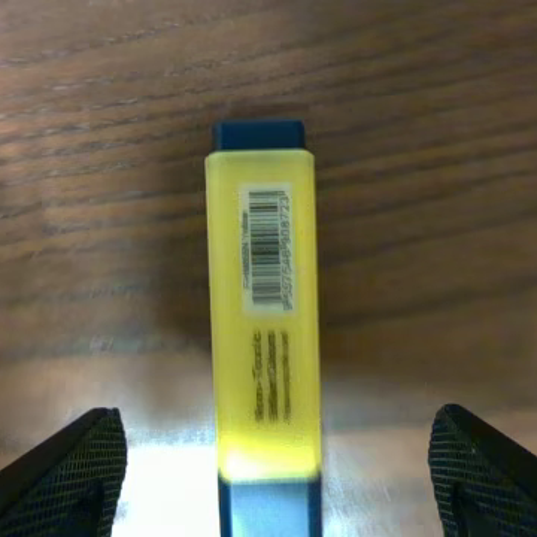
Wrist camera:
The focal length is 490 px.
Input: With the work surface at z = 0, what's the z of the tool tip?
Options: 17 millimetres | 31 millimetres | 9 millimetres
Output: 31 millimetres
